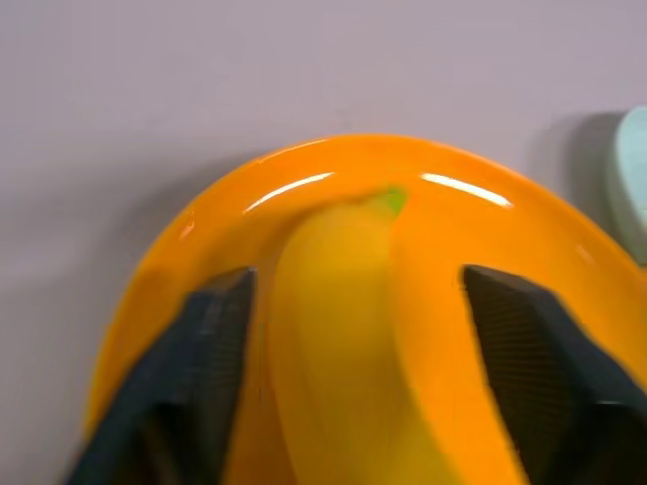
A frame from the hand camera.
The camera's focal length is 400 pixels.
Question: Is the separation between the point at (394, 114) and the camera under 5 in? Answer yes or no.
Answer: No.

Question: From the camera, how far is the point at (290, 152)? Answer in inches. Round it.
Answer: 6 in.

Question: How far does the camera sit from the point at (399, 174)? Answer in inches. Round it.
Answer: 7 in.

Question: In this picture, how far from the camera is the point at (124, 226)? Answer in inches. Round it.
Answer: 6 in.

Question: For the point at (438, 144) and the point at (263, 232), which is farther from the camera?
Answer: The point at (438, 144).

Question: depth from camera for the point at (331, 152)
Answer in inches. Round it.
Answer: 6 in.

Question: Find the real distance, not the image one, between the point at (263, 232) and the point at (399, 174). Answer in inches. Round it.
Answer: 3 in.

